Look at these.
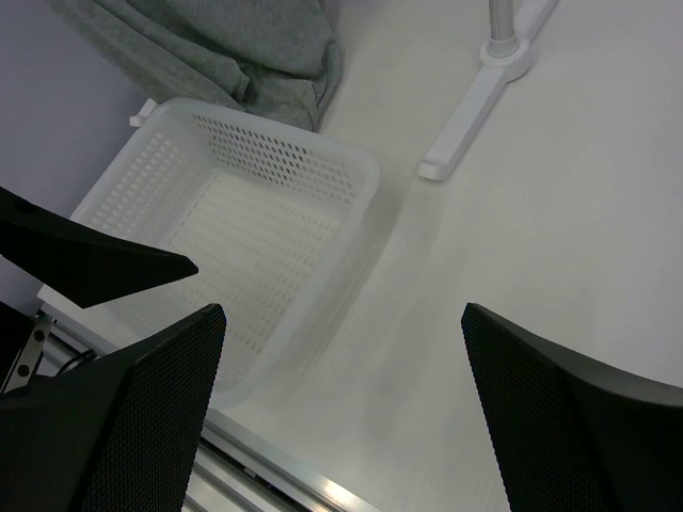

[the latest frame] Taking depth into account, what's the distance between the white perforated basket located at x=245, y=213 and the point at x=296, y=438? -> roughly 29 centimetres
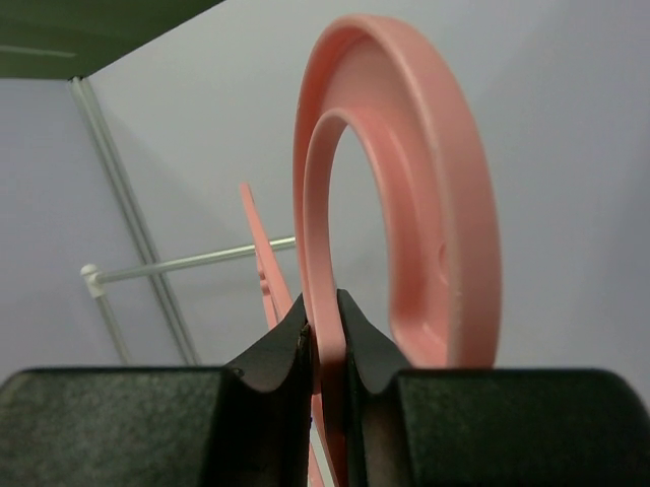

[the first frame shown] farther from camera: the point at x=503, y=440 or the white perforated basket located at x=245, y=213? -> the white perforated basket located at x=245, y=213
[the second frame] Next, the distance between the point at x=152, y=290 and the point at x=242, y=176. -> roughly 39 centimetres
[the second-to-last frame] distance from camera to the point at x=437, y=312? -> roughly 41 centimetres
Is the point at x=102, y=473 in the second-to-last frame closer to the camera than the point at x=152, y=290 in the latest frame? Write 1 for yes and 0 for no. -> 1
